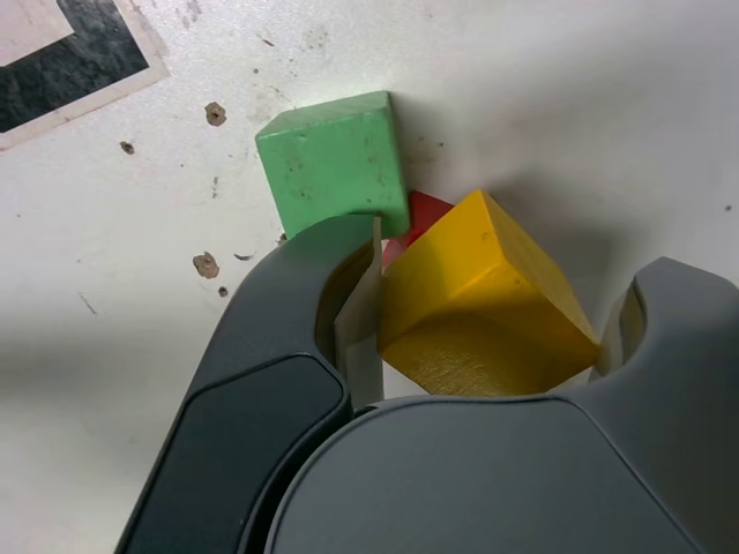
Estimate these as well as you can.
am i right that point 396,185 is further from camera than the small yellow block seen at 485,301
Yes.
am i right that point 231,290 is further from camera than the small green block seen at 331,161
Yes.
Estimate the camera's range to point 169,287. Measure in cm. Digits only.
20.7
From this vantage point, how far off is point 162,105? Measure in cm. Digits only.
16.8
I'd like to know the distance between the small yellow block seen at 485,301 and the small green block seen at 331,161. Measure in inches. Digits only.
2.6
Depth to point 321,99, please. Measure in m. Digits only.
0.166
